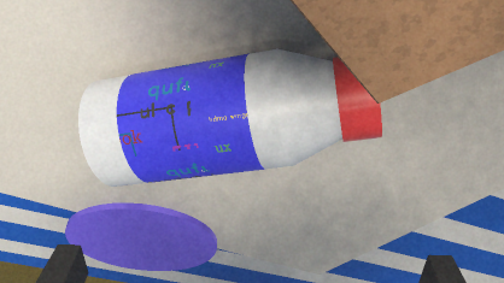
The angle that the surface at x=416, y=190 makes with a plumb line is 90 degrees.
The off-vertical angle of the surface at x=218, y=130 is 53 degrees.
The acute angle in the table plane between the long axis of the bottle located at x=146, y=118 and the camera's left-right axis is 14 degrees.
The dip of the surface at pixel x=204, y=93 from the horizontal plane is 73 degrees.
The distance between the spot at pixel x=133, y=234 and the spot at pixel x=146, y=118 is 6.4 inches.
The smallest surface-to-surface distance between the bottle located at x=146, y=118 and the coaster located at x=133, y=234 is 3.1 inches.
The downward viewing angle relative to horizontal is 36 degrees.
